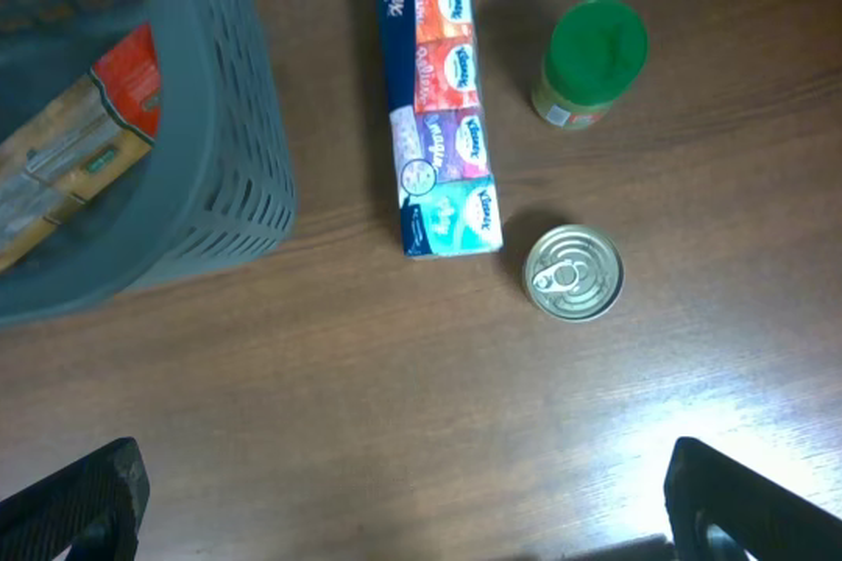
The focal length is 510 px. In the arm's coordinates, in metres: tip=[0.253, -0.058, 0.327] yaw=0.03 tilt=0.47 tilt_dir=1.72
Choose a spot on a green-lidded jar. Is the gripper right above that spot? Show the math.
Green-lidded jar: at (597, 52)
Going straight down, the gripper lands at: (433, 335)
Gap right in the image ~ 0.112 m
Gap up in the image ~ 0.202 m
Image right, in the arm's axes = (cos(yaw), sin(yaw)) = (cos(0.03), sin(0.03)) = (1.000, 0.030)
Image up, in the arm's axes = (-sin(yaw), cos(yaw)) = (-0.030, 1.000)
Move = gap right * image right + gap up * image up = 0.112 * (1.000, 0.030) + 0.202 * (-0.030, 1.000) = (0.106, 0.205) m
New position = tip + move = (0.253, -0.058) + (0.106, 0.205) = (0.359, 0.147) m
Length of the move = sqrt(0.106**2 + 0.205**2) = 0.231 m
Lined up (within 0.02 m)? 0.231 >= 0.02, so no
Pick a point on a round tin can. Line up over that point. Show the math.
Round tin can: at (574, 271)
Going straight down, the gripper lands at: (433, 335)
Gap right in the image ~ 0.110 m
Gap up in the image ~ 0.054 m
Image right, in the arm's axes = (cos(yaw), sin(yaw)) = (cos(0.03), sin(0.03)) = (1.000, 0.030)
Image up, in the arm's axes = (-sin(yaw), cos(yaw)) = (-0.030, 1.000)
Move = gap right * image right + gap up * image up = 0.110 * (1.000, 0.030) + 0.054 * (-0.030, 1.000) = (0.108, 0.057) m
New position = tip + move = (0.253, -0.058) + (0.108, 0.057) = (0.361, -0.001) m
Length of the move = sqrt(0.108**2 + 0.057**2) = 0.122 m
Lined up before the move (within 0.02 m)? 0.122 >= 0.02, so no
